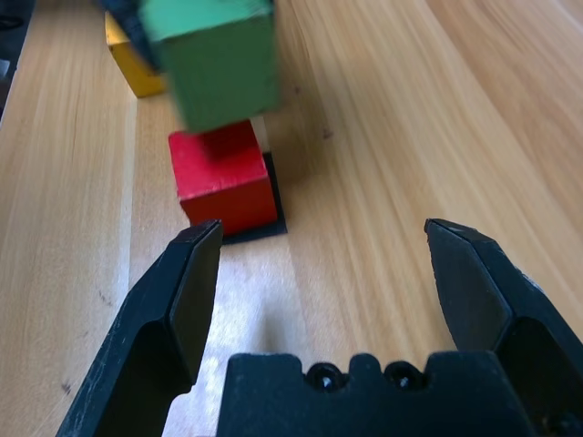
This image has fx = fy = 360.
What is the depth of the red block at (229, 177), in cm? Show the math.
Real size ≈ 3.8 cm
Edge pixels: (177, 189), (265, 169)
Size in the image = √((265 - 177)² + (189 - 169)²) = 90 px
Depth = focal length × real size / size in the image = 360 × 3.8 / 90 = 15.2 cm
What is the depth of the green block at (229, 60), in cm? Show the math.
Real size ≈ 3.8 cm
Edge pixels: (163, 66), (275, 57)
Size in the image = √((275 - 163)² + (66 - 57)²) = 112 px
Depth = focal length × real size / size in the image = 360 × 3.8 / 112 = 12.2 cm
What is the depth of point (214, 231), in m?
0.116
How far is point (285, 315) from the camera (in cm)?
15.9
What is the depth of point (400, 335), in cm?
15.2
